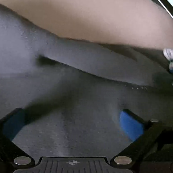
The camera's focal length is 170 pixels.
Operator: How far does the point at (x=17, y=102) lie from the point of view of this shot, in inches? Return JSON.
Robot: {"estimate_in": 5.8}
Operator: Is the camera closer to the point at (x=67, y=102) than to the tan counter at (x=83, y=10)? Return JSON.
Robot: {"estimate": true}
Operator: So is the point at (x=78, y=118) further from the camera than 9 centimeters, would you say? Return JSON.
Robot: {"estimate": true}
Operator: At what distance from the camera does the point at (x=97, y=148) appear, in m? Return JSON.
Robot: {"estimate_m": 0.149}
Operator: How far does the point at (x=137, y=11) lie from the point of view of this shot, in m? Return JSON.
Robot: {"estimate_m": 0.346}
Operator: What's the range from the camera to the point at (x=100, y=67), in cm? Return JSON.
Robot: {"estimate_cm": 18.9}
